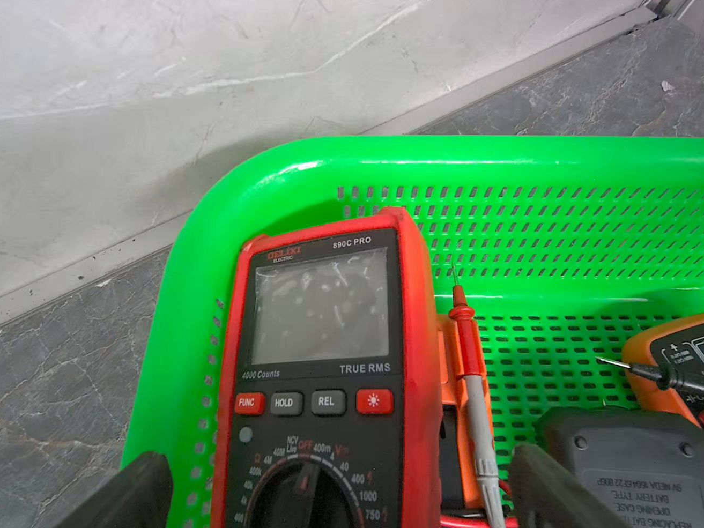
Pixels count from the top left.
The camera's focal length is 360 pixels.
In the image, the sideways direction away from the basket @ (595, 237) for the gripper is left.
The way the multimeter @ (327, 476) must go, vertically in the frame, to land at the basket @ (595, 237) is up.
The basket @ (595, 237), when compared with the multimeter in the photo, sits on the right.
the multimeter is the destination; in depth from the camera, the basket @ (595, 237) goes closer
